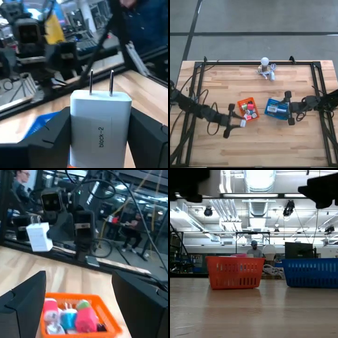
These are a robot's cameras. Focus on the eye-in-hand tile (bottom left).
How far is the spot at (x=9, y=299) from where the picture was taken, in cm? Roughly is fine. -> approx. 6 centimetres
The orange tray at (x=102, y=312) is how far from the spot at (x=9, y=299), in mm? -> approx. 317 millimetres
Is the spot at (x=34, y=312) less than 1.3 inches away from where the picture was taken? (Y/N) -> N
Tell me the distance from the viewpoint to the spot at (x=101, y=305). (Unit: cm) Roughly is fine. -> approx. 36 centimetres
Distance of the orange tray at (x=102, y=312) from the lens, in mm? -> approx. 351 millimetres
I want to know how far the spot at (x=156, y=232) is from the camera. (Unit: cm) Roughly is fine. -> approx. 438 centimetres
